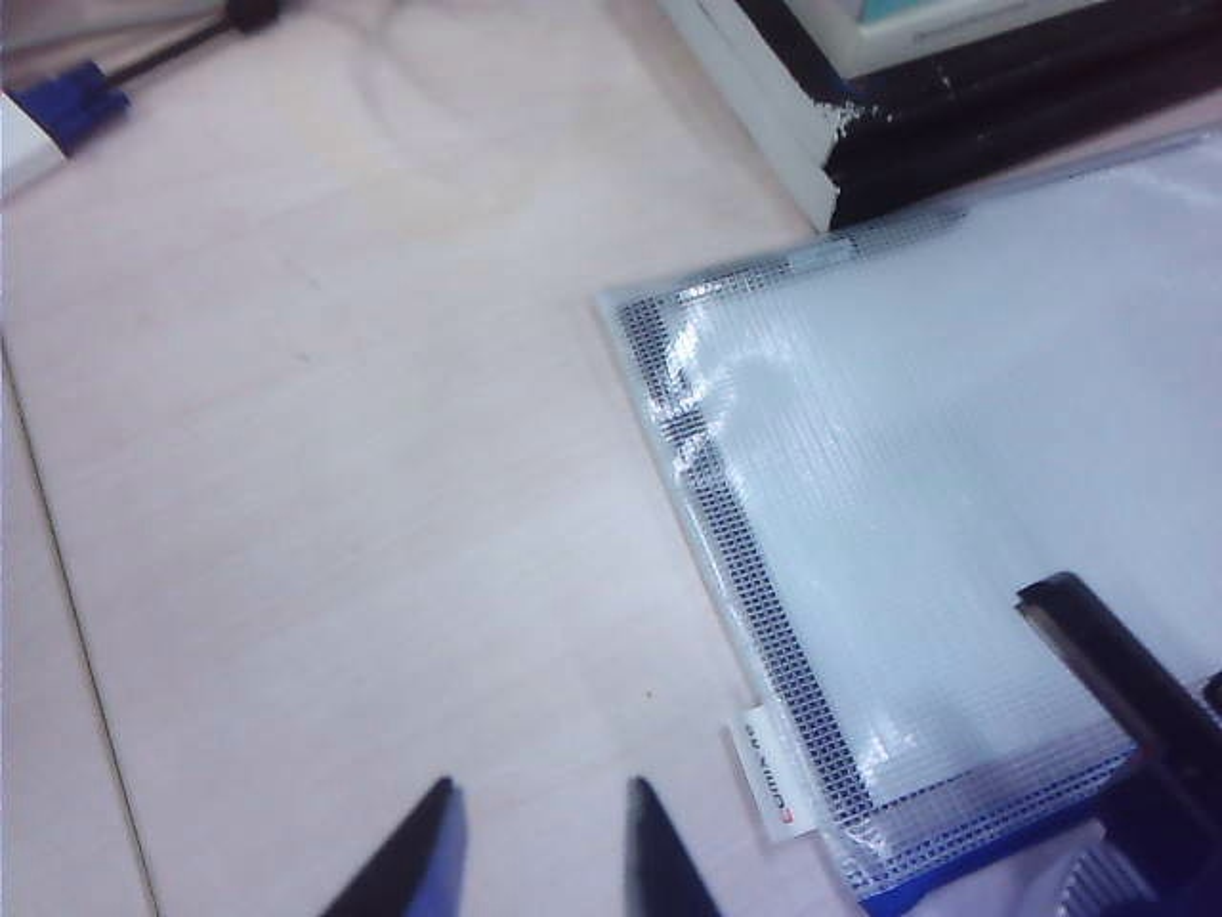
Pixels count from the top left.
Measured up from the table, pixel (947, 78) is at 5 cm.
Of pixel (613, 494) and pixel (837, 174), pixel (837, 174) is higher.
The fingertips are 19 cm off the table.
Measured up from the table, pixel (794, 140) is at 2 cm.
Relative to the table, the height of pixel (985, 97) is 4 cm.
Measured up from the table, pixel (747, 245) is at 0 cm.
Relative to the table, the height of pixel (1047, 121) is 2 cm.
